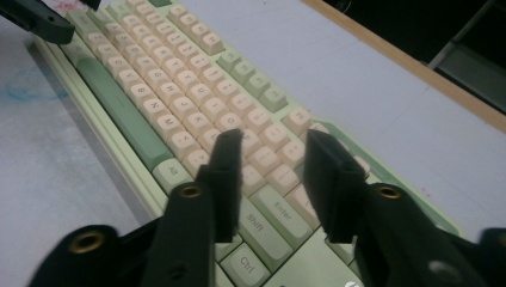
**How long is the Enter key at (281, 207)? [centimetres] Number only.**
3.9

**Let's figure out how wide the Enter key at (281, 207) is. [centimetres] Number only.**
1.5

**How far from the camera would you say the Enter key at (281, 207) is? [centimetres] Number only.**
16.0

